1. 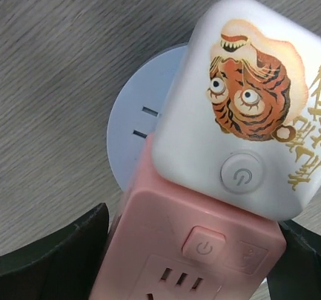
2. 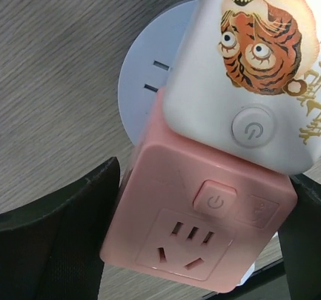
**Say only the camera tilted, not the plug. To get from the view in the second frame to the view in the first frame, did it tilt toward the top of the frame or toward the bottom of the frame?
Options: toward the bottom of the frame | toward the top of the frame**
toward the top of the frame

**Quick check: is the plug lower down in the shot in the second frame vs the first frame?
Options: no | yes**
no

